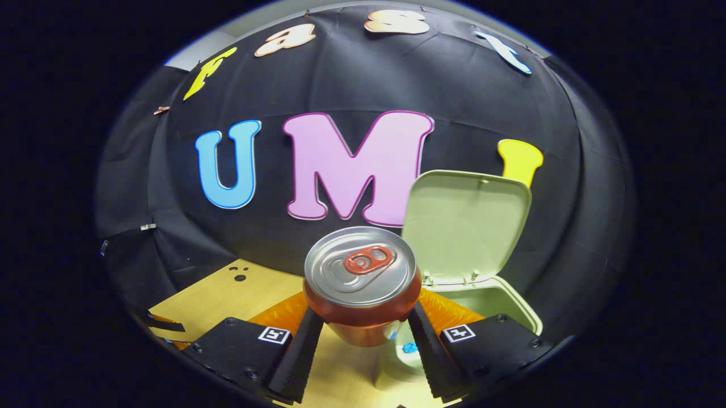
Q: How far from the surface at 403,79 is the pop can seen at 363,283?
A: 0.448 m
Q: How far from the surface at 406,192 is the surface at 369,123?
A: 0.192 m
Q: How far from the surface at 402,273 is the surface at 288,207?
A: 0.446 m
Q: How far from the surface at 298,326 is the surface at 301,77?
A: 0.535 m
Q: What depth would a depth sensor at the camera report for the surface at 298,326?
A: 0.075 m
